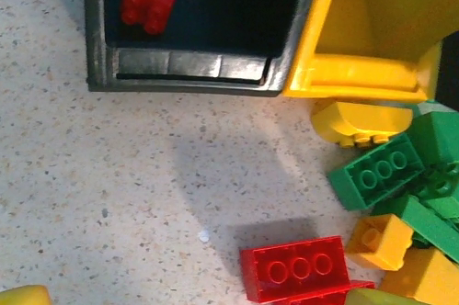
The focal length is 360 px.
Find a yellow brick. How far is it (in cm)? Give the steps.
Position in the image: (380, 241)
Edge pixels: (368, 268), (393, 215)
Apparent size = √((393 − 368)² + (268 − 215)²) = 59 px
Real size ≈ 4.0 cm
Depth = focal length × real size / apparent size = 360 × 4.0 / 59 = 24.4 cm
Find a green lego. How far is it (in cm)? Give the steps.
Position in the image: (378, 174)
Edge pixels: (337, 196), (417, 153)
Apparent size = √((417 − 337)² + (196 − 153)²) = 91 px
Real size ≈ 6.8 cm
Depth = focal length × real size / apparent size = 360 × 6.8 / 91 = 26.9 cm
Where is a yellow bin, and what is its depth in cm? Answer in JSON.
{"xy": [382, 15], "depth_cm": 28.7}
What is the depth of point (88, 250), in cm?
20.9
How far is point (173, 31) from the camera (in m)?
0.246
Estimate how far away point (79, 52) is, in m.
0.231
